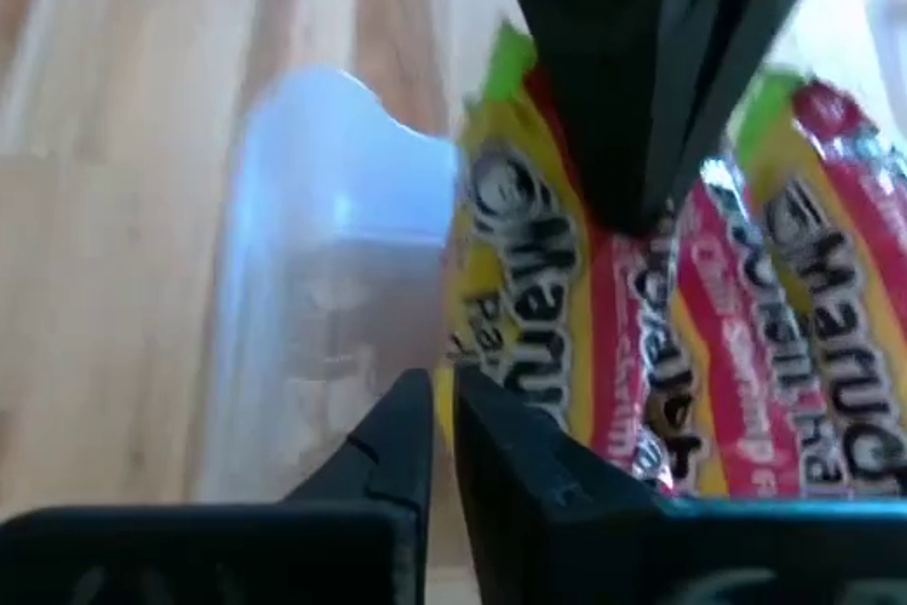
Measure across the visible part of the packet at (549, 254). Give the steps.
Physical size ≈ 4.4 cm
Edges: (450, 251), (674, 259)
Size in the image = √((674 − 450)² + (259 − 251)²) = 224 px
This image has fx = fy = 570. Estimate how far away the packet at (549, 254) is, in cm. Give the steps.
Distance from the camera = focal length × physical size / size in the image = 570 × 4.4 / 224 = 11.2 cm
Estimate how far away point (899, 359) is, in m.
0.110
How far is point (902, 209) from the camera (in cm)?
11.7
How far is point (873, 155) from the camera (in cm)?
12.2
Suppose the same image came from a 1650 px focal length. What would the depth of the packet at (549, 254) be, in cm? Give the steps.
Distance from the camera = focal length × physical size / size in the image = 1650 × 4.4 / 224 = 32.4 cm
